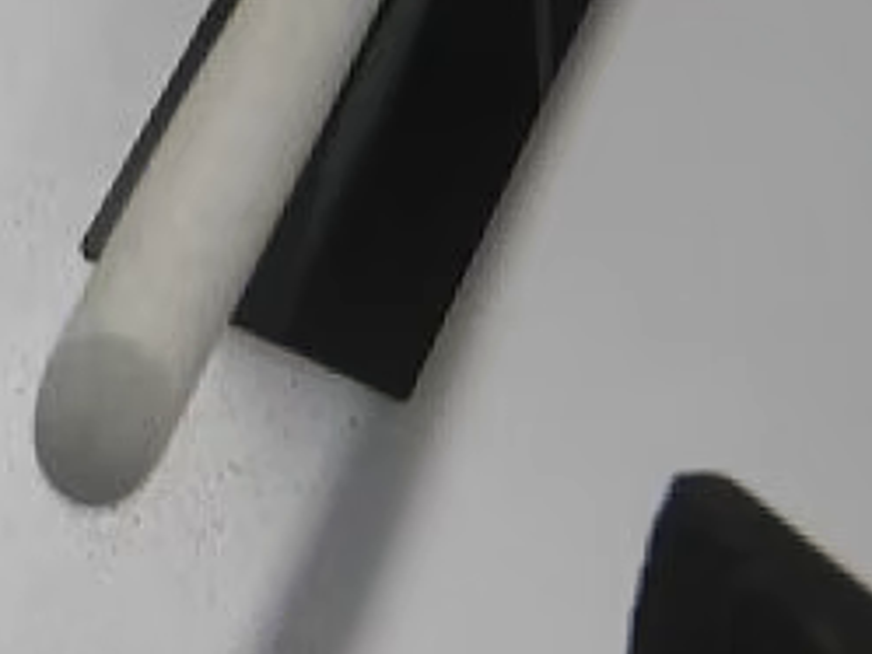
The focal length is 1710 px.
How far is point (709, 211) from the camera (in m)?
0.384
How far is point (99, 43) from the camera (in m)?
0.394
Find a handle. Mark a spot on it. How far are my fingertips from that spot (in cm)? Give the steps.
Where the fingertips would meet: pixel (218, 628), depth ≈ 12.1 cm
Handle: pixel (222, 173), depth ≈ 22.5 cm
Ahead = object depth - fingertip depth = 22.5 - 12.1 = 10.4 cm
Right of the fingertips ≈ 0.0 cm
Down from the fingertips ≈ -3.8 cm
Distance = √(ahead² + right² + down²) = √(10.4² + 0.0² + (-3.8)²) = 11.1 cm
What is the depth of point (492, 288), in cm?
37.8
